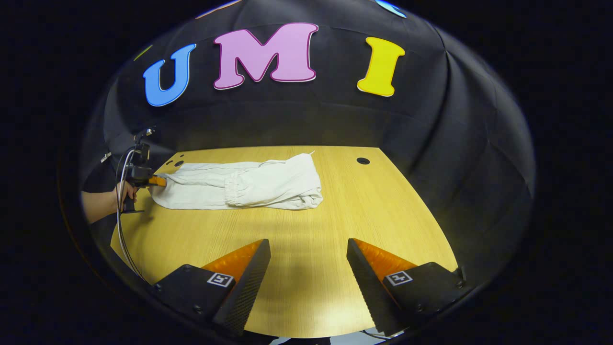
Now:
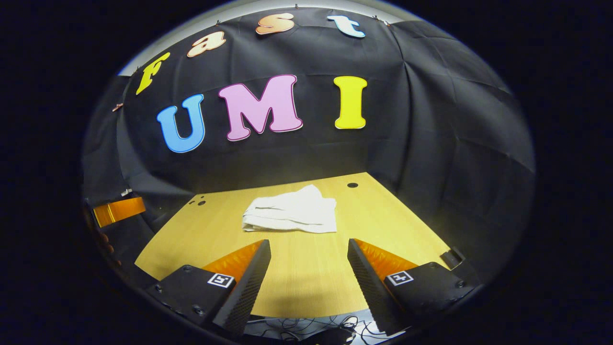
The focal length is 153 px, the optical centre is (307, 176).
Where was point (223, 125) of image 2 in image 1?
[212, 73]
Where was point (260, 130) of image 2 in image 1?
[258, 78]
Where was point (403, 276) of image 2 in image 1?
on the gripper
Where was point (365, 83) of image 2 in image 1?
[402, 52]
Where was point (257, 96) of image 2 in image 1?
[262, 41]
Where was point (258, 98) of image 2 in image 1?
[263, 43]
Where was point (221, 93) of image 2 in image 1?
[217, 39]
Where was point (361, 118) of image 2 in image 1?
[390, 86]
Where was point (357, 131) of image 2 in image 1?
[381, 99]
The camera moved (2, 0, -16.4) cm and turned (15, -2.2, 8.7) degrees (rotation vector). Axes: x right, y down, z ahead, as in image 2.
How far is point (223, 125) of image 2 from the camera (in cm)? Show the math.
In image 1: (212, 73)
Lens distortion: too large to triangulate
Depth ≈ 62.9 cm
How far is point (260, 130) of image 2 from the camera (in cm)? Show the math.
In image 1: (258, 78)
Lens distortion: too large to triangulate
Depth ≈ 67.3 cm
